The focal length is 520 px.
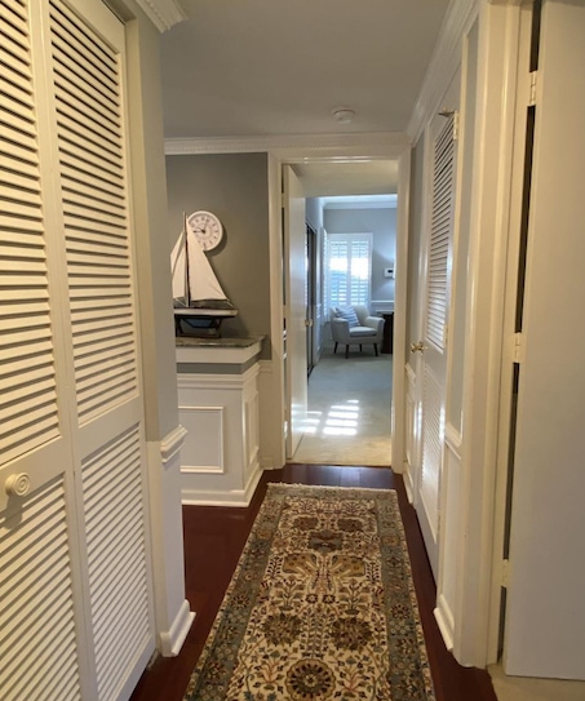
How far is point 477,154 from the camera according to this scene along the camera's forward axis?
1.62 meters

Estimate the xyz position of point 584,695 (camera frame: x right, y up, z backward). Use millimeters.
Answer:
(957, -1130, -1582)

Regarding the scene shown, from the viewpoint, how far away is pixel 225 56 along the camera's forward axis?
2.19 meters

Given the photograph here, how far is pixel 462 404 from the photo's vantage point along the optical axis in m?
1.75

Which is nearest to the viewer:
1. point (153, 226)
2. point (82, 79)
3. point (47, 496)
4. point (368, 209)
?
point (47, 496)

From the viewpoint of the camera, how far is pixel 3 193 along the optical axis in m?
1.09

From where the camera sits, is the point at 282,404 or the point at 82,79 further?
the point at 282,404

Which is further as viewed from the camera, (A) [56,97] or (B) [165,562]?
(B) [165,562]

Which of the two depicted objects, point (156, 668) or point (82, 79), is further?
point (156, 668)

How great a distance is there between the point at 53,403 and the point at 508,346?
1301mm

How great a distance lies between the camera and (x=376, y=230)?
969 cm

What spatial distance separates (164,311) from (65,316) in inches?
22.6

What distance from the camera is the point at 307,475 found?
3603mm

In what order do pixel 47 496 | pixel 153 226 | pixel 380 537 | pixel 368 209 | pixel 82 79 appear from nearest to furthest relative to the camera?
pixel 47 496, pixel 82 79, pixel 153 226, pixel 380 537, pixel 368 209

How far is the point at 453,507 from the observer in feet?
6.16

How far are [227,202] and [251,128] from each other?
0.50 metres

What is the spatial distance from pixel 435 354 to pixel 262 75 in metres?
1.45

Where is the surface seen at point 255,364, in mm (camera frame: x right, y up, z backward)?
(-246, -106, -3490)

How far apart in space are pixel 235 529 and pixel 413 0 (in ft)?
8.09

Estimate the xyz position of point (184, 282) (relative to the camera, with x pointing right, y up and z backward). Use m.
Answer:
(-0.72, 0.44, -3.58)

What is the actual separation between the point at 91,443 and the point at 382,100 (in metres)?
2.25

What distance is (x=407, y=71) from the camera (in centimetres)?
236

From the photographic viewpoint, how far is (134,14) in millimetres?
1662
